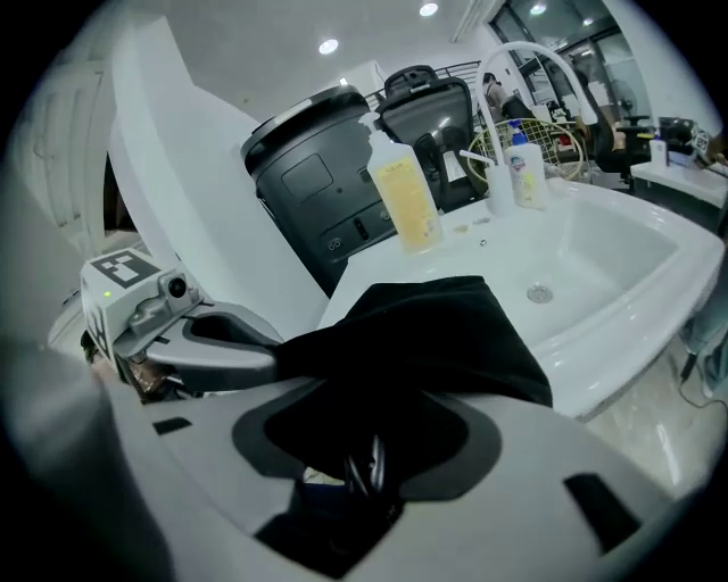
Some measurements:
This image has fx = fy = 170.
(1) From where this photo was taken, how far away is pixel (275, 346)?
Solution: 11.3 centimeters.
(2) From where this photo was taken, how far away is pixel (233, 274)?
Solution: 36.8 centimeters.
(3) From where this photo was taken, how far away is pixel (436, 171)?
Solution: 83.1 centimeters.
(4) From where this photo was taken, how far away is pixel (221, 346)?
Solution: 9.6 centimeters.
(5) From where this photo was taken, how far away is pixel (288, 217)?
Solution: 58.6 centimeters.
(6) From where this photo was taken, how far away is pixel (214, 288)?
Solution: 37.2 centimeters.
